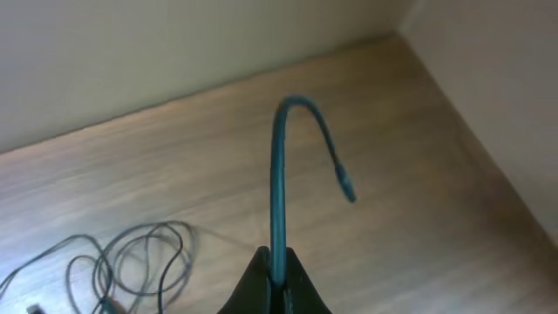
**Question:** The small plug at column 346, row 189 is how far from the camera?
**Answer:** About 532 mm.

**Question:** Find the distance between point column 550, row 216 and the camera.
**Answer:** About 507 mm.

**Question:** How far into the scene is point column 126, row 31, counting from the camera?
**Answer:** About 438 mm.

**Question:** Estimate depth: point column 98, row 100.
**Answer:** About 538 mm.

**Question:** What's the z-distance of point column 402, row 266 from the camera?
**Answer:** About 487 mm.

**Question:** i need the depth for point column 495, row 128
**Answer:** About 550 mm.

